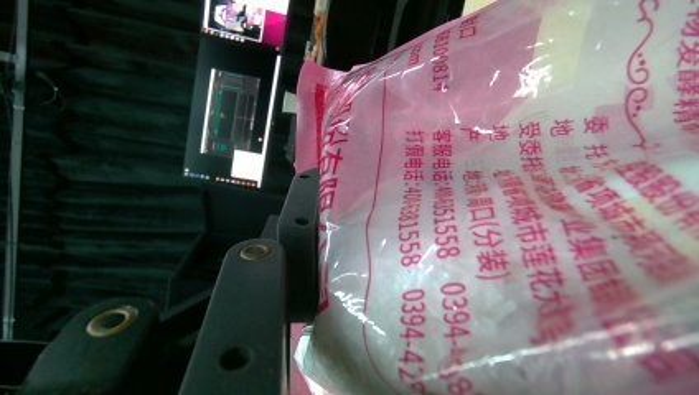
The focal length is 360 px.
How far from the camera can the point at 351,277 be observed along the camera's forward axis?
8.0 cm

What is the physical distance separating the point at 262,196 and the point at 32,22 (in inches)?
57.19

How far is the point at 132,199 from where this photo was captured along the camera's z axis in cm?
202.9

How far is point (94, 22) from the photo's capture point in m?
1.832

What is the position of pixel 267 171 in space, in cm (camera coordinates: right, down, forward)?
(-40.1, -12.8, 175.9)

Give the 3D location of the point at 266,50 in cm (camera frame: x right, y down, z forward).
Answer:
(-37.9, -67.4, 162.5)

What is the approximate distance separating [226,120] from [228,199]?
1.376ft

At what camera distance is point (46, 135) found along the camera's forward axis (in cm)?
191.8

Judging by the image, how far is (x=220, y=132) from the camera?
5.459 feet

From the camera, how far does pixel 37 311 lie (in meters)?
2.088

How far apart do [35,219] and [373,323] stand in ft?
8.601

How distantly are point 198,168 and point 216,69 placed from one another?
0.462 metres

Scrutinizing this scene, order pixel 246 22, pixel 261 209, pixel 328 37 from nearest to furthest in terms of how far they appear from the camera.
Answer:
pixel 328 37 → pixel 246 22 → pixel 261 209

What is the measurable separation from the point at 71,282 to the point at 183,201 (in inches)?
32.39

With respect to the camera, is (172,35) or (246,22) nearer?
(246,22)

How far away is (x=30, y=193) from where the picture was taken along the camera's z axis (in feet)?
6.464

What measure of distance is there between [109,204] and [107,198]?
3.9 centimetres

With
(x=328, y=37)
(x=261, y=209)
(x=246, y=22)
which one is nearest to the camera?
(x=328, y=37)

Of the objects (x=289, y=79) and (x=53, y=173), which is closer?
(x=289, y=79)

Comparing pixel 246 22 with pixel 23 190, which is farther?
pixel 23 190

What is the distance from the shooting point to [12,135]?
1888 mm

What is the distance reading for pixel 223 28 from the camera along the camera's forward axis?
1.589 meters

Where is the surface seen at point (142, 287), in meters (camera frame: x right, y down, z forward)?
(-1.227, 0.530, 2.108)
